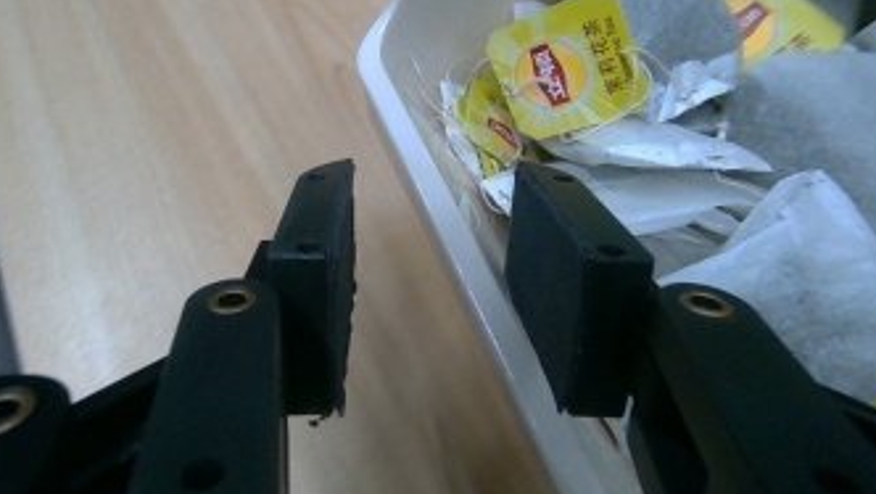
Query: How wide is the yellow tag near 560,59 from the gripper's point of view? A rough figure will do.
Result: 0.03 m
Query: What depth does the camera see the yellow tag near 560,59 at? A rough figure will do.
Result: 0.14 m
